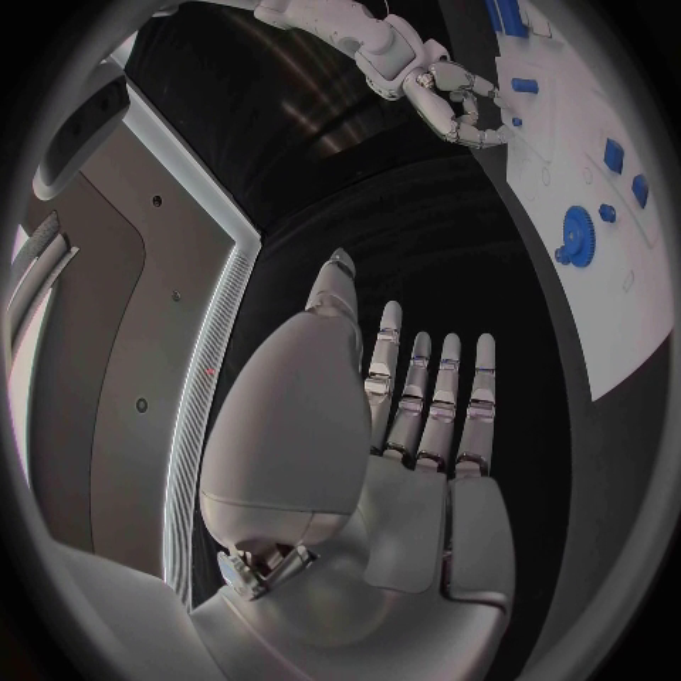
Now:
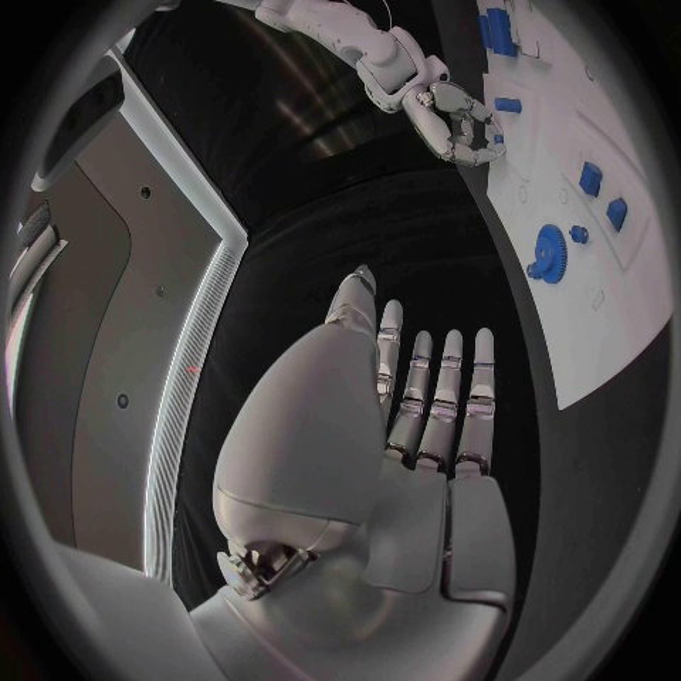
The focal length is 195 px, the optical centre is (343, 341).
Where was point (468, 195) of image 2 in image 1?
[486, 180]
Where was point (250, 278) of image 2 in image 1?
[265, 279]
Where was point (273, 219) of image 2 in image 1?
[285, 218]
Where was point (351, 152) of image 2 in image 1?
[358, 146]
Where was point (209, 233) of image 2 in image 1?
[222, 237]
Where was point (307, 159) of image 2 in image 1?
[316, 156]
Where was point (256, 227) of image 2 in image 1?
[268, 229]
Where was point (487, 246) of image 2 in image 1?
[506, 232]
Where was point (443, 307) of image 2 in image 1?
[464, 297]
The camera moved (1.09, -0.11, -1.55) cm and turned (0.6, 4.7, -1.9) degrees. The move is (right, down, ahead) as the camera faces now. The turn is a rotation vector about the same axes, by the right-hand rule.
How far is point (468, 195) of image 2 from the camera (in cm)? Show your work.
Match in image 1: (486, 180)
Lens distortion: too large to triangulate
Estimated depth ≈ 59.6 cm
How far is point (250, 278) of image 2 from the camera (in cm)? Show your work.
Match in image 1: (265, 279)
Lens distortion: too large to triangulate
Estimated depth ≈ 110.8 cm
